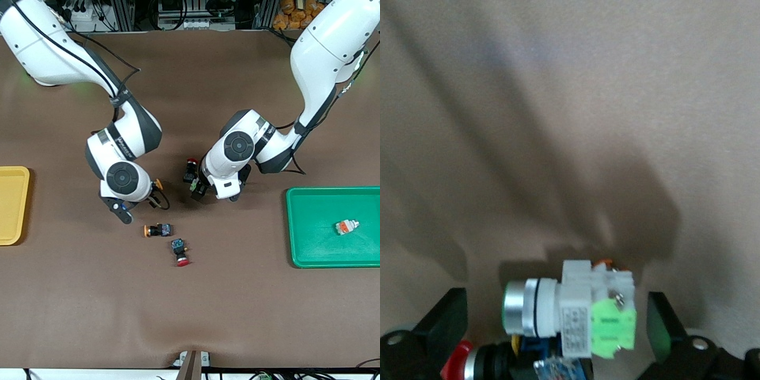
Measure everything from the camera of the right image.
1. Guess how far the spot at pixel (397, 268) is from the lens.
6 inches.
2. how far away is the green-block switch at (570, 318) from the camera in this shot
Roughly 5 inches.
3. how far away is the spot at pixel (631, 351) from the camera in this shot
Roughly 7 inches.
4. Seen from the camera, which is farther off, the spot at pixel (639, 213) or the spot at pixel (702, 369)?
The spot at pixel (639, 213), I'd say.
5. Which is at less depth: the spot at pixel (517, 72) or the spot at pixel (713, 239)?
Closer: the spot at pixel (517, 72)
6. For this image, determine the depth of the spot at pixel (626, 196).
Looks like 6 inches.
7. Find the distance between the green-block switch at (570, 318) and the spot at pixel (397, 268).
About 4 inches, straight-line.
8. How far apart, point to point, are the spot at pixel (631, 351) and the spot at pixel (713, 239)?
Looks like 3 inches.
